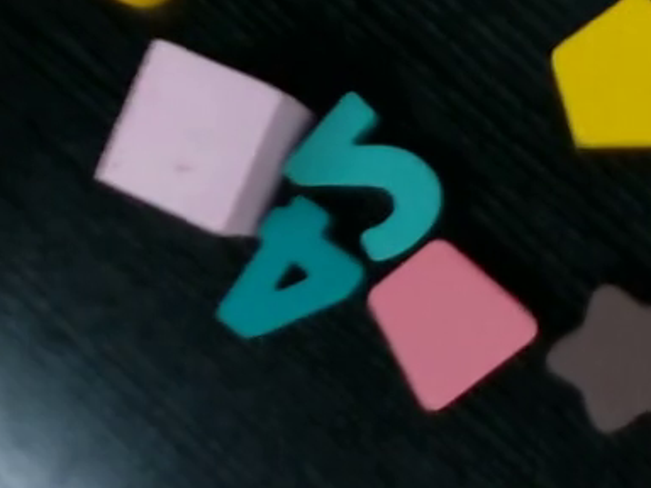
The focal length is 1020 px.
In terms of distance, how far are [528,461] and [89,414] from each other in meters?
0.11

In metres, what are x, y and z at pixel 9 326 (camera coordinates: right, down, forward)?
(-0.086, 0.022, 0.275)

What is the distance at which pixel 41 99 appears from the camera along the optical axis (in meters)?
0.27

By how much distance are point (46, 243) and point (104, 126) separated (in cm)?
3.5

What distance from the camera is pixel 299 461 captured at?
260 millimetres

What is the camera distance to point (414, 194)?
244 mm

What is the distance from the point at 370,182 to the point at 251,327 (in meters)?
0.05

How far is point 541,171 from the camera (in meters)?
0.25

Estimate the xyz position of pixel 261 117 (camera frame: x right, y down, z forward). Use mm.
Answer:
(-14, -28, 226)

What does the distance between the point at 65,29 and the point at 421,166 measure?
0.337 ft

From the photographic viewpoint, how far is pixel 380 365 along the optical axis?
0.838ft

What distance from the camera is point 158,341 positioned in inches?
10.48

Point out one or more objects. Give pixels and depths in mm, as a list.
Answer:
- small flat yellow pentagon (633,70): 237 mm

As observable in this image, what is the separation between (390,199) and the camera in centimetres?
25.2

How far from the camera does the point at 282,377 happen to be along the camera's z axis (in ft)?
0.85
